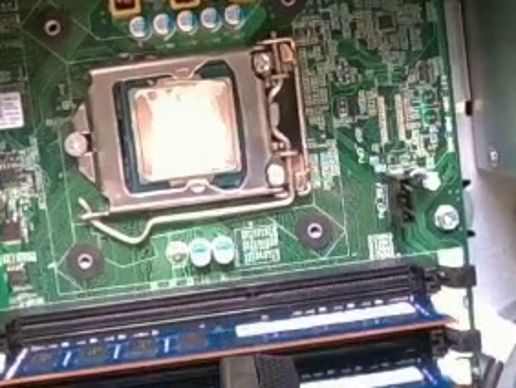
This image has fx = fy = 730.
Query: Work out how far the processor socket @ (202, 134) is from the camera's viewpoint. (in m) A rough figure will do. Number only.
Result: 0.23
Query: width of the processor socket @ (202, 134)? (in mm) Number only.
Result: 52
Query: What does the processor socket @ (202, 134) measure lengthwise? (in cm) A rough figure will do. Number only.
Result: 7
